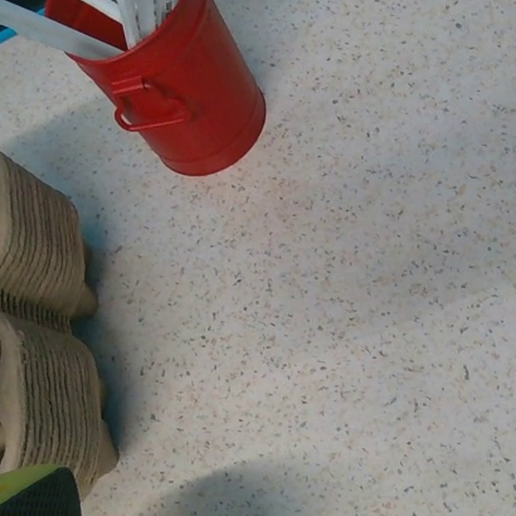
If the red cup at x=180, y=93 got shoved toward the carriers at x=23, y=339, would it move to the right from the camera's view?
no
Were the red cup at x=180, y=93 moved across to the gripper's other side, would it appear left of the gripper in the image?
no
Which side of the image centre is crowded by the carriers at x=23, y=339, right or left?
left
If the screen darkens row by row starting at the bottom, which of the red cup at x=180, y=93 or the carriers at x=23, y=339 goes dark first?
the carriers
